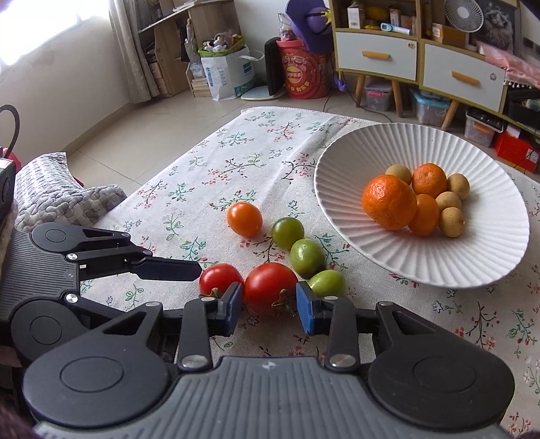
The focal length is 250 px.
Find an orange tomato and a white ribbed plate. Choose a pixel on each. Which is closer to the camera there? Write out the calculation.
Orange tomato: at (244, 218), depth ≈ 22.1 cm
White ribbed plate: at (438, 263), depth ≈ 14.5 cm
Depths: 14.5 < 22.1
Closer to the camera: white ribbed plate
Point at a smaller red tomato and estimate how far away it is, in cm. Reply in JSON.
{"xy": [219, 278], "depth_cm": 16.5}
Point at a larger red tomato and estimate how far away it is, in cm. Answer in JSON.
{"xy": [270, 287], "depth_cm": 15.9}
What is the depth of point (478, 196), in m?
0.18
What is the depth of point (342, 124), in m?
0.34
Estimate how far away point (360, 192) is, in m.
0.21
